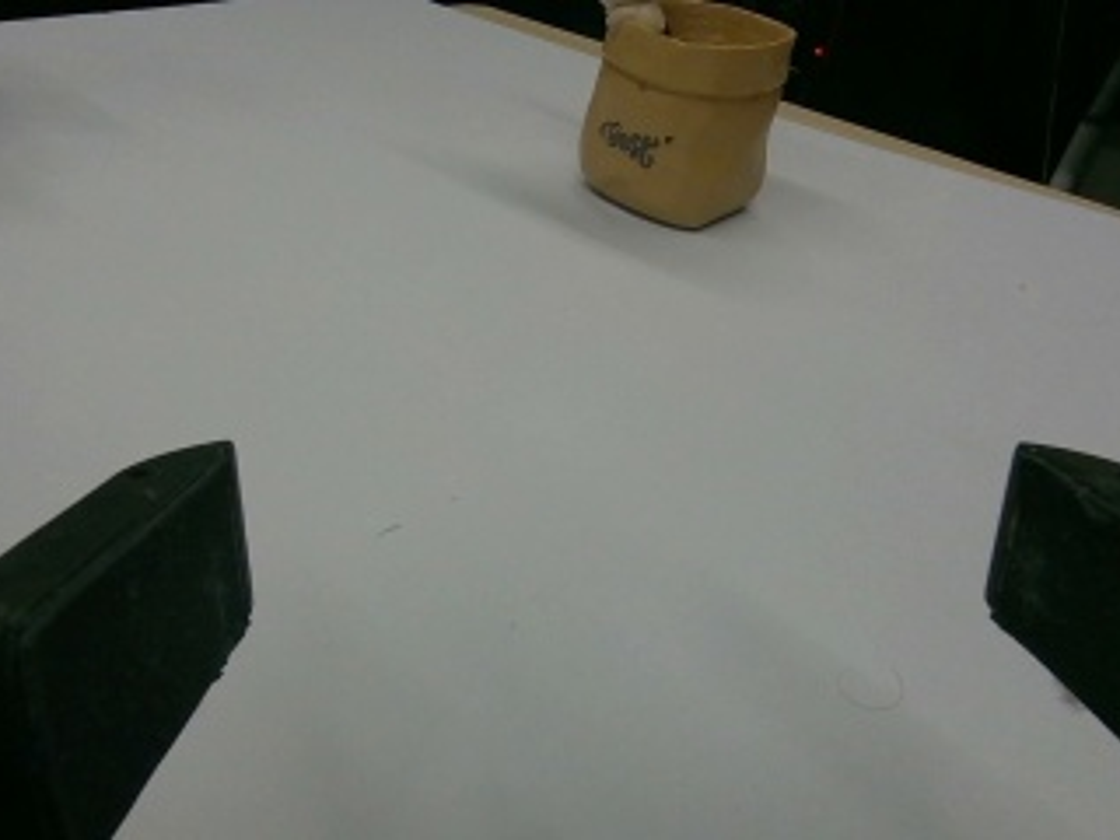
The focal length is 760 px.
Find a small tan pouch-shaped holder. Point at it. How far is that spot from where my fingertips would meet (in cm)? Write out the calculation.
Where the fingertips would meet: at (608, 463), depth ≈ 11.2 cm
Small tan pouch-shaped holder: at (687, 96), depth ≈ 29.9 cm
Ahead = object depth - fingertip depth = 29.9 - 11.2 = 18.7 cm
Right of the fingertips ≈ 4.6 cm
Down from the fingertips ≈ -13.4 cm
Distance = sqrt(ahead^2 + right^2 + down^2) = sqrt(18.7^2 + 4.6^2 + (-13.4)^2) = 23.5 cm
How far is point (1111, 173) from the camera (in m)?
1.39
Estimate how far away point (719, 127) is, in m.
0.31
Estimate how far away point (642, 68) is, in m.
0.30
